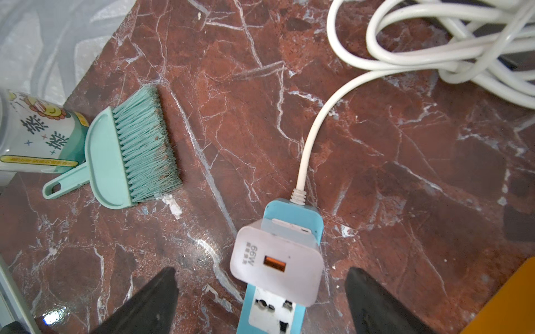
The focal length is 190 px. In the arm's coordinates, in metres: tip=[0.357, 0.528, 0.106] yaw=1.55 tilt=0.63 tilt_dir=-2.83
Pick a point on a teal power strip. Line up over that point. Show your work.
Teal power strip: at (303, 216)
Where the gripper would land: (267, 267)
Offset right in the picture ~ 0.020 m
Offset up in the picture ~ 0.022 m
Picture right, in the arm's axes = (cos(yaw), sin(yaw)) = (cos(1.55), sin(1.55)) = (0.021, 1.000)
Picture up, in the arm's axes = (-sin(yaw), cos(yaw)) = (-1.000, 0.021)
Move = offset right * picture right + offset up * picture up = 0.020 * (0.021, 1.000) + 0.022 * (-1.000, 0.021) = (-0.022, 0.020) m
Target = tip + move = (0.357, 0.528) + (-0.022, 0.020) = (0.335, 0.548) m
Length of the move = sqrt((-0.022)**2 + 0.020**2) = 0.030 m
Lined up before moving (within 0.02 m)? 0.030 >= 0.02, so no
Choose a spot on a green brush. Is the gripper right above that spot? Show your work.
Green brush: at (129, 168)
Where the gripper would land: (267, 267)
Offset right in the picture ~ -0.178 m
Offset up in the picture ~ 0.065 m
Picture right, in the arm's axes = (cos(yaw), sin(yaw)) = (cos(1.55), sin(1.55)) = (0.021, 1.000)
Picture up, in the arm's axes = (-sin(yaw), cos(yaw)) = (-1.000, 0.021)
Move = offset right * picture right + offset up * picture up = -0.178 * (0.021, 1.000) + 0.065 * (-1.000, 0.021) = (-0.069, -0.177) m
Target = tip + move = (0.357, 0.528) + (-0.069, -0.177) = (0.288, 0.351) m
Length of the move = sqrt((-0.069)**2 + (-0.177)**2) = 0.190 m
Lined up (within 0.02 m)? 0.190 >= 0.02, so no
